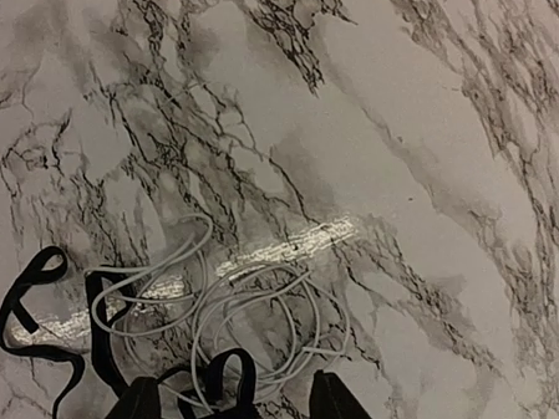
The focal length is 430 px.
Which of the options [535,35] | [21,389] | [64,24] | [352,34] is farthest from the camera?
[535,35]

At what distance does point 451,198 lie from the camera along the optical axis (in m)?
0.23

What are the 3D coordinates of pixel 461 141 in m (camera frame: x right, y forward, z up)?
(0.110, 0.242, 0.039)

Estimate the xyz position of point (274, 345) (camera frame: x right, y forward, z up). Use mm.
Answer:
(-2, 203, -66)

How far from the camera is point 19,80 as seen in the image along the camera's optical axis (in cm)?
20.0

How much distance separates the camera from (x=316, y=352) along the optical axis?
20.6 cm

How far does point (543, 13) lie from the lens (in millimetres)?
281

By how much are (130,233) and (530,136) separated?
25.6 centimetres

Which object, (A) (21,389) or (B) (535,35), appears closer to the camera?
(A) (21,389)

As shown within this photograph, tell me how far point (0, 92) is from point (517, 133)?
0.32m

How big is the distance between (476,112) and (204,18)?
0.17m

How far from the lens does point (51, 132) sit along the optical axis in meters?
0.20

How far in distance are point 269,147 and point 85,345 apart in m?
0.14

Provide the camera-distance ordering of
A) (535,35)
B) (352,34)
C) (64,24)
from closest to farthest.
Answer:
(64,24) < (352,34) < (535,35)

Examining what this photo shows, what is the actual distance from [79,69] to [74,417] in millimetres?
184

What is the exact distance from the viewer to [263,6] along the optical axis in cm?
23.3

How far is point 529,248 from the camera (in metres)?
0.24

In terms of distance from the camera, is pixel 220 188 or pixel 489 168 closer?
pixel 220 188

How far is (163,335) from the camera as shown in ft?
0.64

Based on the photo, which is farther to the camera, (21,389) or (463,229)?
(463,229)

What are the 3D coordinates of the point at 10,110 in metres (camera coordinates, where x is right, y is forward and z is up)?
(-0.145, 0.196, 0.053)

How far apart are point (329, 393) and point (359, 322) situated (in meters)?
0.13

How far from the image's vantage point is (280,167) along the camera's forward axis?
21.8cm
